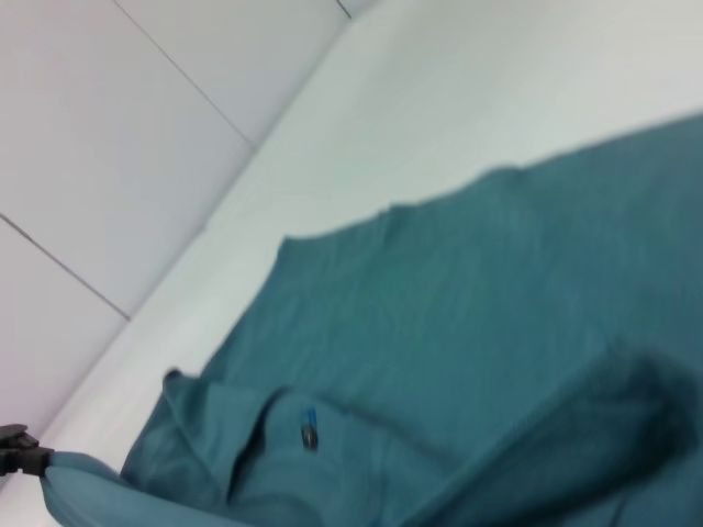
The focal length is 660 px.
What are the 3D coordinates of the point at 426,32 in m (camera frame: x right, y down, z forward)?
(0.098, -0.336, 0.958)

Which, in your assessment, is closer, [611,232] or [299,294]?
[611,232]

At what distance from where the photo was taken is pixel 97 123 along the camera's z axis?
1.034m

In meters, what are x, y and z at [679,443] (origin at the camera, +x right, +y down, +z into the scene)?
(0.136, 0.075, 0.286)

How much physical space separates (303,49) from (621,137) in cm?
96.6

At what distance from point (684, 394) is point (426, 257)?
254mm

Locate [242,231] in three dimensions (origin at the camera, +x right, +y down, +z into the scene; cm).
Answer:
(-16.3, -5.1, 93.6)

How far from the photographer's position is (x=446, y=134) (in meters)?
0.662

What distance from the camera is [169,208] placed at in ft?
3.585

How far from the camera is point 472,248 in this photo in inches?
18.94

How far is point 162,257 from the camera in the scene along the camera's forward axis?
1.070m

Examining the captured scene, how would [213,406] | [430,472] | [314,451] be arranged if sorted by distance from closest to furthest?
[430,472]
[314,451]
[213,406]

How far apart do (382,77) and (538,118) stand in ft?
1.468

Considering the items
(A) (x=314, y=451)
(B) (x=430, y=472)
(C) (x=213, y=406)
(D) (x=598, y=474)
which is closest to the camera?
(D) (x=598, y=474)

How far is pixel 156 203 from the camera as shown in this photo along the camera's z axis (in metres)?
1.078

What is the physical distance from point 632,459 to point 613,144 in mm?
233

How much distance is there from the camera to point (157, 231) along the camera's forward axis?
1.073 meters

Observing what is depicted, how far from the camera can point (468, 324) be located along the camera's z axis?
1.383 feet

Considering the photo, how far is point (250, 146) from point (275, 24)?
0.251 m

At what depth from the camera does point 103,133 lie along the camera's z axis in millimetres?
1038

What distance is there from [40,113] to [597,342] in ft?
2.972

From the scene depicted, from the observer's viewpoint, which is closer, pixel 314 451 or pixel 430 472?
pixel 430 472

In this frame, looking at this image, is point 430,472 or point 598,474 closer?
point 598,474
